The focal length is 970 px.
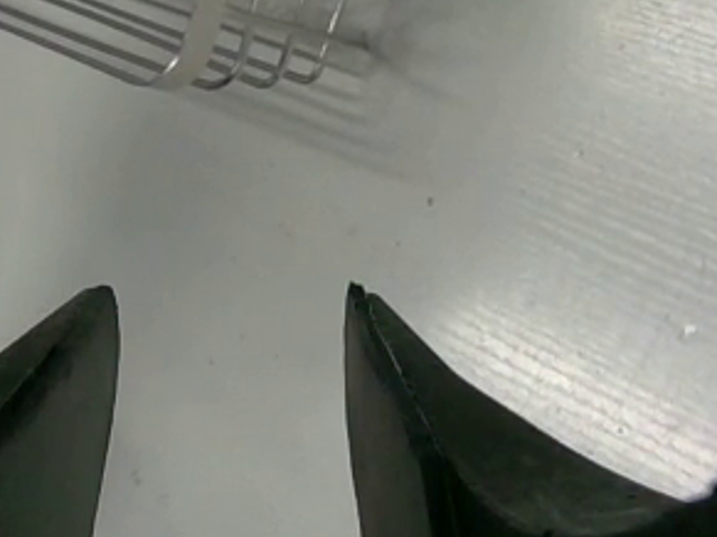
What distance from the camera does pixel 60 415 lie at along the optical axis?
110 mm

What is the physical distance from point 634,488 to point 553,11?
0.973ft

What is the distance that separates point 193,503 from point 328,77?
21.3 centimetres

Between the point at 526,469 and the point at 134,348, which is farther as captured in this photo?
the point at 134,348

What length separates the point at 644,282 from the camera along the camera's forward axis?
0.335 metres

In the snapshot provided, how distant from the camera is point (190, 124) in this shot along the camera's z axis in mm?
471

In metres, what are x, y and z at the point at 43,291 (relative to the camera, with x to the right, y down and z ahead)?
(-0.182, 0.014, 0.547)

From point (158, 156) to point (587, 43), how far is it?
23.1 cm

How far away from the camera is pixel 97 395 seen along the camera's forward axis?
0.436 ft

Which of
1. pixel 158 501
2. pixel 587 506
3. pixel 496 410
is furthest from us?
pixel 158 501

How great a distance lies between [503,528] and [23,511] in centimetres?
5.3

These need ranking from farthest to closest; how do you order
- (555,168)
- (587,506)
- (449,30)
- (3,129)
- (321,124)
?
(3,129) > (321,124) > (449,30) > (555,168) > (587,506)

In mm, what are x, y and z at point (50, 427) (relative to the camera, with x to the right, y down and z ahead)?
(-34, 17, 105)

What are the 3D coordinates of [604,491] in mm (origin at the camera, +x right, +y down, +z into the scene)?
(19, 17, 78)

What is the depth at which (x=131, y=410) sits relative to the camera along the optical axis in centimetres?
49.8

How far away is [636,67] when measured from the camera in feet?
1.101

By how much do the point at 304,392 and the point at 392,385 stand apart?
32.6 cm

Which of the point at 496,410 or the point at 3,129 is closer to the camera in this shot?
the point at 496,410

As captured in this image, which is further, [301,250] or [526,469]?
[301,250]

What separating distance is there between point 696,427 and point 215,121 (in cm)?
25.3

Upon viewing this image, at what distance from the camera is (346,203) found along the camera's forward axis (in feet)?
1.351

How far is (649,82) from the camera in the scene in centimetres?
33.3

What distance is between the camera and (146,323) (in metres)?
0.491
